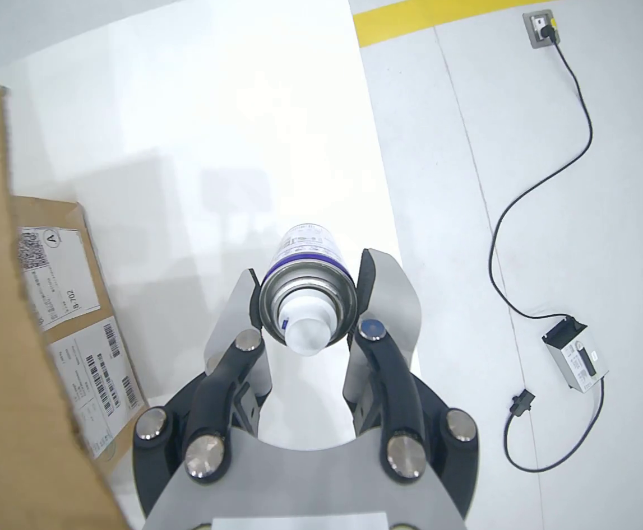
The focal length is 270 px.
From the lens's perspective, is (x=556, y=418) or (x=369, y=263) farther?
(x=556, y=418)

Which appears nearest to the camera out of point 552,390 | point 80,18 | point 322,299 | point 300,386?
point 322,299

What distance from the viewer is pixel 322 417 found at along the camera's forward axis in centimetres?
29.5

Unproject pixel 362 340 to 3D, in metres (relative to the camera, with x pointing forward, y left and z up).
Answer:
(0.087, -0.012, -0.024)

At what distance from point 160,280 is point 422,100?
2.723ft

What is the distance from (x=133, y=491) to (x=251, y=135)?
1.341 ft

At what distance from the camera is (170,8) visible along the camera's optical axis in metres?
0.230

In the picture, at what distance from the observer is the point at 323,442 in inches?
11.77

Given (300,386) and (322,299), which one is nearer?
(322,299)

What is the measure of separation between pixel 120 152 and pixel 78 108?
60 mm

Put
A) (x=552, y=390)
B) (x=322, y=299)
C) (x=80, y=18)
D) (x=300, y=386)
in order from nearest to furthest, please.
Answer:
(x=322, y=299)
(x=300, y=386)
(x=80, y=18)
(x=552, y=390)

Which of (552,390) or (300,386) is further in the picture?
(552,390)

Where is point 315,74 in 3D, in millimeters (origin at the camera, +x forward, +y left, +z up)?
(244, 7, 178)

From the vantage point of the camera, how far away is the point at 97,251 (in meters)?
0.252

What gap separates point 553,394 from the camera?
0.899 m

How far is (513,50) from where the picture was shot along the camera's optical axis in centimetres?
75.5

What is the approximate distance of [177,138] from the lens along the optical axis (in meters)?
0.243

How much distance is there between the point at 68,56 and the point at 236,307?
0.325 m

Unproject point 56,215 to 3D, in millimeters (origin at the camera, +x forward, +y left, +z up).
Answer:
(213, 223, 41)

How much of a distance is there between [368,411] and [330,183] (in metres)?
0.214

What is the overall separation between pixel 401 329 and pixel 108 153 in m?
0.298

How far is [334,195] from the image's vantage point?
260 mm

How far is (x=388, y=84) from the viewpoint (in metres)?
0.748
